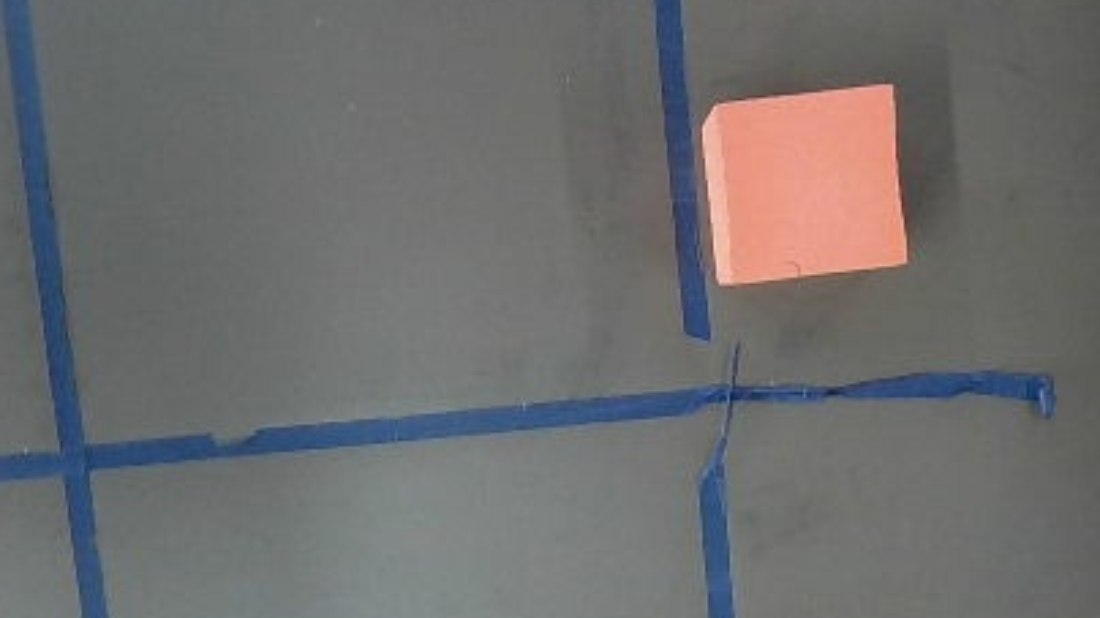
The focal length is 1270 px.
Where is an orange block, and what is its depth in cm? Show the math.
Location: (801, 167)
Edge pixels: (710, 194), (897, 176)
Size in pixels = √((897 - 710)² + (194 - 176)²) = 188 px
Real size ≈ 6.3 cm
Distance = focal length · real size / size in pixels = 1270 · 6.3 / 188 = 42.6 cm
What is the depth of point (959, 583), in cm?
50.0
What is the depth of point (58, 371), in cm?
48.8
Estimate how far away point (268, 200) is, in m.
0.48
